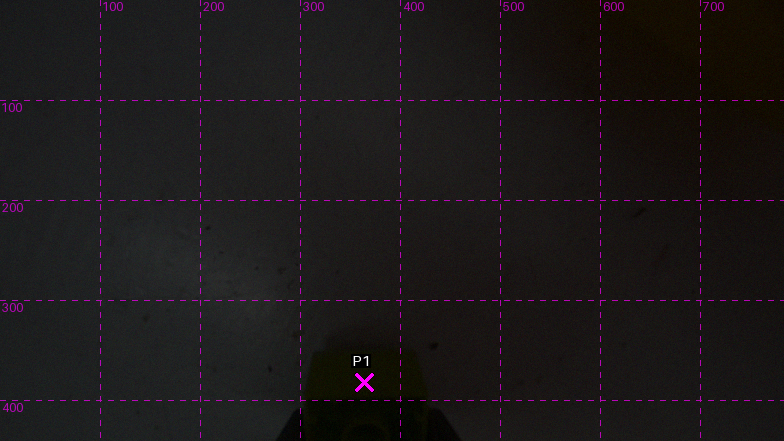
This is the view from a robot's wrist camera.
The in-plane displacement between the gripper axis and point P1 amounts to 0.1 in right and 0.7 in up.
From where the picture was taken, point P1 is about 3.4 in away.
